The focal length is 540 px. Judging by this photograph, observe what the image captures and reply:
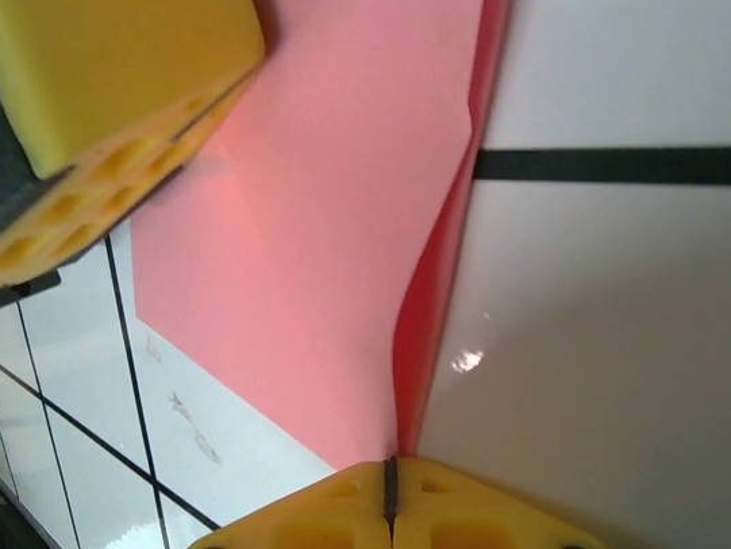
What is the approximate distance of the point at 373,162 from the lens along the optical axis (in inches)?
3.22

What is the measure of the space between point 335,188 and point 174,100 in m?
0.027

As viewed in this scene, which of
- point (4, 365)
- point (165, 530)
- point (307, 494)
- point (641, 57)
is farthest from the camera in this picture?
point (4, 365)

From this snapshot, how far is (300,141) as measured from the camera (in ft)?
0.300

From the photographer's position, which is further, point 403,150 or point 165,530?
point 165,530

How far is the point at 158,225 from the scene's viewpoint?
131 millimetres

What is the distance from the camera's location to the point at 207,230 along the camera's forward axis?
0.384 ft

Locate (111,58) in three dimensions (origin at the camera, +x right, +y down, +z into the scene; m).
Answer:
(-0.032, -0.027, 0.069)

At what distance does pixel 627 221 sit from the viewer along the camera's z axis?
59 millimetres

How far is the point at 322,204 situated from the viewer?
91mm

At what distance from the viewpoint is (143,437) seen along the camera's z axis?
170 mm

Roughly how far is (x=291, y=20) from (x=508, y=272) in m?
0.053

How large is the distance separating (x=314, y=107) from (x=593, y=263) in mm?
50

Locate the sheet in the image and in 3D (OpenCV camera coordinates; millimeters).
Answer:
[315, 207], at (-9, -11, 92)

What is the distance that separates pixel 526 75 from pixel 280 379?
0.249 ft

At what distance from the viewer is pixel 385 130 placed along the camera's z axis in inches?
3.10

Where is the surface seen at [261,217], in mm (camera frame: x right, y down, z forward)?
(-20, -11, 103)

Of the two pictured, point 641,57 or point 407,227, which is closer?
point 641,57
